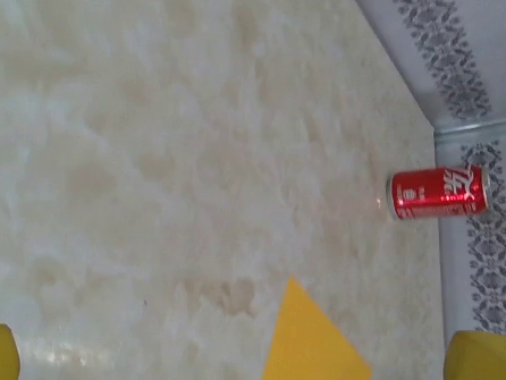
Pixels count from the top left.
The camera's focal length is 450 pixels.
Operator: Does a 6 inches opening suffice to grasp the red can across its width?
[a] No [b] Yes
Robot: b
